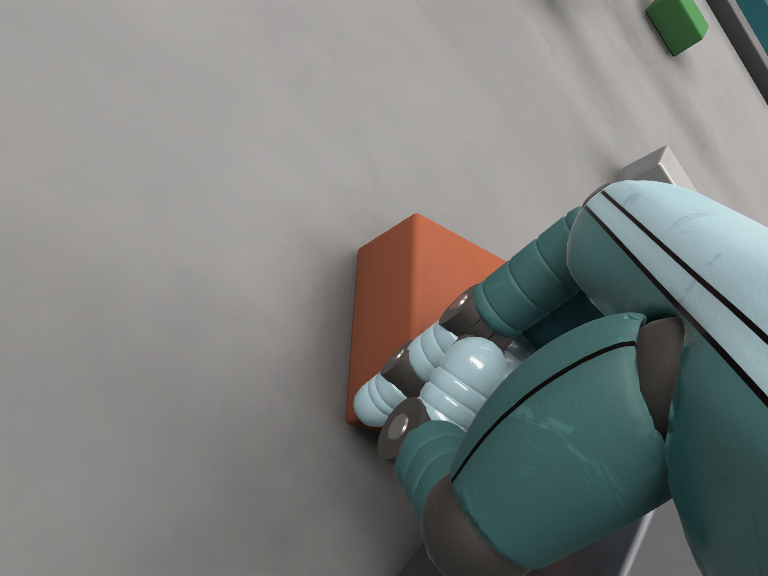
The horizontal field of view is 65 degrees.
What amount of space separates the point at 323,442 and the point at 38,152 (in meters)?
0.10

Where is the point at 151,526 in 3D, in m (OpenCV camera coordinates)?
(-0.050, 0.052, 0.132)

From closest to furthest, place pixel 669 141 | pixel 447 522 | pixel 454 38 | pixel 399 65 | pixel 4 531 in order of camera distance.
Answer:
pixel 447 522 < pixel 4 531 < pixel 399 65 < pixel 454 38 < pixel 669 141

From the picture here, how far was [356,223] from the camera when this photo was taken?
0.21 meters

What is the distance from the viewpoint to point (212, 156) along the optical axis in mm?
177

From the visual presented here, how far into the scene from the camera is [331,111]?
21.9 cm

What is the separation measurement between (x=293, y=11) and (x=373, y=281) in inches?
4.39

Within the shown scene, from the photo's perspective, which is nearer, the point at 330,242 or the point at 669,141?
the point at 330,242

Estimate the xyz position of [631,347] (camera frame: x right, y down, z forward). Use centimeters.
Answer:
(3.1, 0.7, 7.7)

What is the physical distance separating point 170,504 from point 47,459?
0.03 meters

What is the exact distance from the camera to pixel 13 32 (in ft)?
0.49

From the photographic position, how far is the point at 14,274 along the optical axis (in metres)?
0.13

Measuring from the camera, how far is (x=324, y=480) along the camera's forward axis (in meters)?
0.16

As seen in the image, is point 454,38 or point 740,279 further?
point 454,38

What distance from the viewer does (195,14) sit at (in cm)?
19.2

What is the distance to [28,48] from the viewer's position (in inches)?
5.98

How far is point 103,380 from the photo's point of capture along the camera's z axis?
13.6 cm

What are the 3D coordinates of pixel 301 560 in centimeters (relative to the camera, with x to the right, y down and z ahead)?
(-2.1, 6.8, 15.2)

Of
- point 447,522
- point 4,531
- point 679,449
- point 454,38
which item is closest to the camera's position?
point 679,449

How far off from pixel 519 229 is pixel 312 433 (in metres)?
0.15

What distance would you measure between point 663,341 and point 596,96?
0.36m

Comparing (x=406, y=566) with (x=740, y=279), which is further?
(x=406, y=566)

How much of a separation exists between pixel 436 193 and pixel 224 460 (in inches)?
5.44
